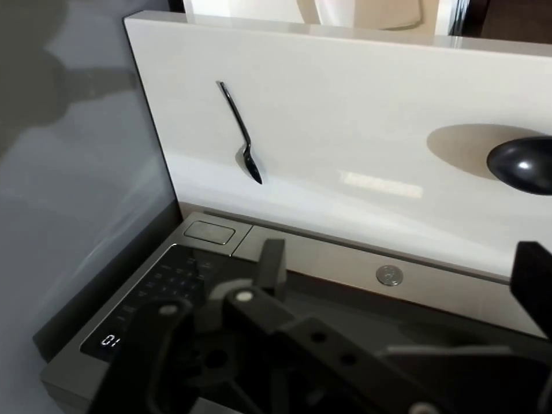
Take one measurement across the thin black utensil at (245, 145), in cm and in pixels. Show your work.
Physical size ~ 13.1 cm
Endpoints: (223, 82), (258, 182)
Size in the image = sqrt((258 - 223)**2 + (182 - 82)**2) = 106 px
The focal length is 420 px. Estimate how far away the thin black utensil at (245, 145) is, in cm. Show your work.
Depth = focal length * physical size / size in the image = 420 * 13.1 / 106 = 51.9 cm
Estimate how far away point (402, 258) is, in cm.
56.0
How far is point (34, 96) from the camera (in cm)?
42.0
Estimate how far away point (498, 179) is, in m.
0.416
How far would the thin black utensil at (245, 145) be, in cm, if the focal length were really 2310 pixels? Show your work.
Depth = focal length * physical size / size in the image = 2310 * 13.1 / 106 = 285.5 cm
